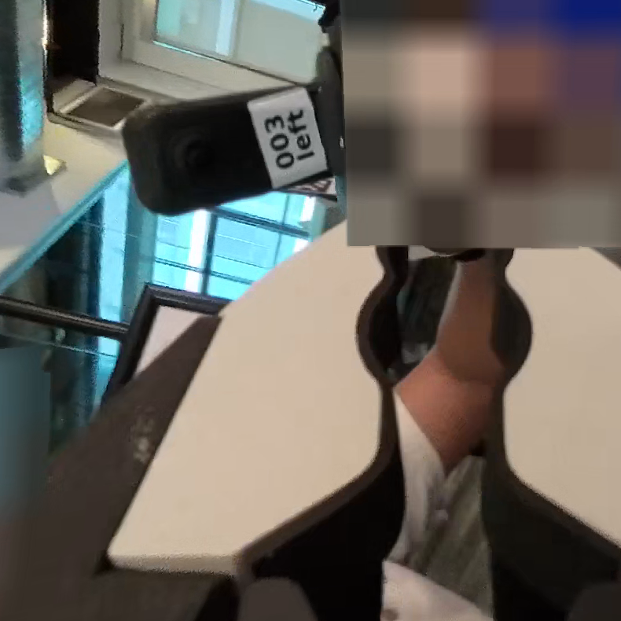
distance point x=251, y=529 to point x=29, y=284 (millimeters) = 4725
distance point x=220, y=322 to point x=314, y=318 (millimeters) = 14
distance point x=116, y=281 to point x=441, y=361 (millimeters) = 4795
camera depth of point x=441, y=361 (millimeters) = 531
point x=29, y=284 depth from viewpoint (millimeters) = 4481
